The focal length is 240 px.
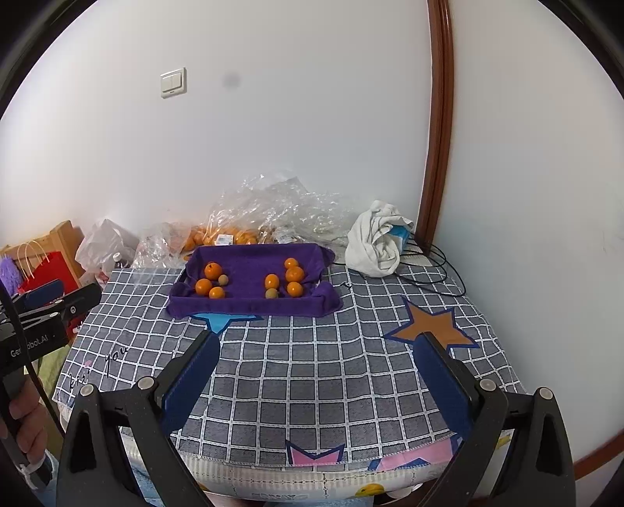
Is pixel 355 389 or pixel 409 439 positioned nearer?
pixel 409 439

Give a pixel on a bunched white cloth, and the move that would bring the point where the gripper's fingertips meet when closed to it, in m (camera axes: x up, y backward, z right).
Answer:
(374, 245), offset (0.084, -0.433, 0.138)

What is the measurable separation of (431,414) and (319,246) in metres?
0.451

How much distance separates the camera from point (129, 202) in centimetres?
64.9

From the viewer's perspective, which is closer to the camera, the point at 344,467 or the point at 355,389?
the point at 344,467

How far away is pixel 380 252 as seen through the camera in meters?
0.552

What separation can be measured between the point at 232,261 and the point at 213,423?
0.411 m

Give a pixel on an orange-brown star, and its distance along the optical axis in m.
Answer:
[429, 325], 0.430 m

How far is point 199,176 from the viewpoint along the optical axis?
0.644 m

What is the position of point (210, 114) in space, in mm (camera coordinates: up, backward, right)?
(436, -545, -307)

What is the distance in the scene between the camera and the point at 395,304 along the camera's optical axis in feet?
1.584

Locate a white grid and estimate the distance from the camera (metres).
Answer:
(312, 370), 0.360 metres

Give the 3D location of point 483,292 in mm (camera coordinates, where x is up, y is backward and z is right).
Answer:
(-68, -499, 420)

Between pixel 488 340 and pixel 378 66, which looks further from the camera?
pixel 378 66

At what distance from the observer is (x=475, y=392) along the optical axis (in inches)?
2.45

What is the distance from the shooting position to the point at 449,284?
1.800 feet

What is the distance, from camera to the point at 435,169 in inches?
25.45

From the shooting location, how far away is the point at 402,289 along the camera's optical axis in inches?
20.70

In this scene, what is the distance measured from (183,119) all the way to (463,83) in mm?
820

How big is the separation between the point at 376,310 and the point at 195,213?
0.629m
